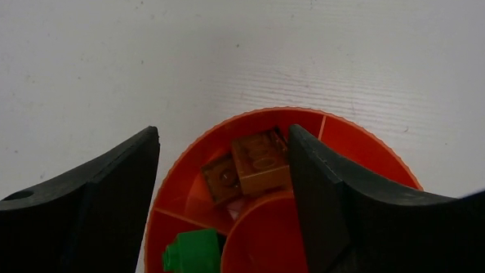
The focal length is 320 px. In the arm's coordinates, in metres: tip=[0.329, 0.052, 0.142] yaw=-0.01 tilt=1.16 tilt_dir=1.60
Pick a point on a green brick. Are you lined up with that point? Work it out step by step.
Green brick: at (191, 254)
Going straight down, the gripper lands at: (234, 145)
Gap right in the image ≈ -0.016 m
Gap up in the image ≈ -0.054 m
Image right, in the arm's axes = (cos(yaw), sin(yaw)) = (cos(-0.01), sin(-0.01)) = (1.000, -0.010)
Image up, in the arm's axes = (-sin(yaw), cos(yaw)) = (0.010, 1.000)
Move = gap right * image right + gap up * image up = -0.016 * (1.000, -0.010) + (-0.054) * (0.010, 1.000) = (-0.017, -0.054) m
New position = tip + move = (0.329, 0.052) + (-0.017, -0.054) = (0.312, -0.002) m
Distance to move = sqrt((-0.017)^2 + (-0.054)^2) = 0.057 m
Lined up (within 0.02 m)? 0.057 >= 0.02, so no
